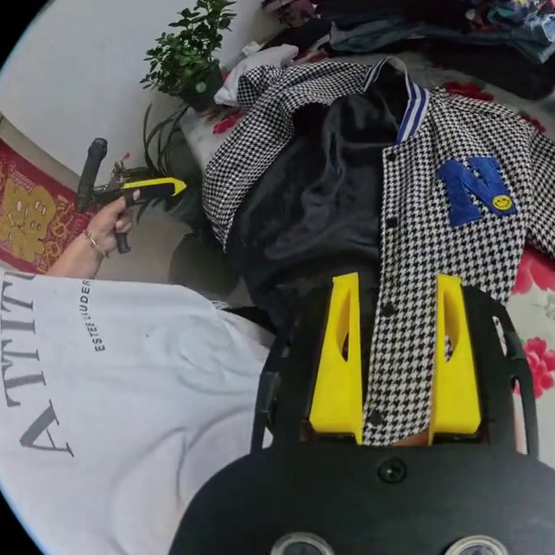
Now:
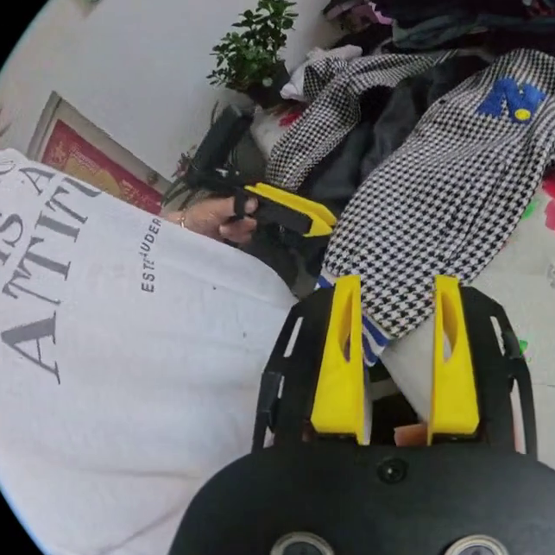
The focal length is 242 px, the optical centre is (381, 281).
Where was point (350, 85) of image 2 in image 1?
[284, 100]
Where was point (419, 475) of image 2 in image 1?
on the gripper
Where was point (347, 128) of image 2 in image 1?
[281, 144]
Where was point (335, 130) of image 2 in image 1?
[269, 147]
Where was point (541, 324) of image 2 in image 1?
hidden
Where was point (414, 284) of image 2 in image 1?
hidden
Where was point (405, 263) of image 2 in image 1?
hidden
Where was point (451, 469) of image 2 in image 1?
on the gripper
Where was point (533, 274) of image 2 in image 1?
hidden
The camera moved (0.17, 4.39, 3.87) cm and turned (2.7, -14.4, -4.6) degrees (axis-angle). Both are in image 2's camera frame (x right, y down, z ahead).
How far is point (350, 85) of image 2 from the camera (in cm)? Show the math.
In image 1: (284, 100)
Lens distortion: too large to triangulate
Estimated depth ≈ 40.1 cm
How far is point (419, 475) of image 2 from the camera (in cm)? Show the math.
In image 1: it moves with the camera, so can't triangulate
Estimated depth ≈ 4.2 cm
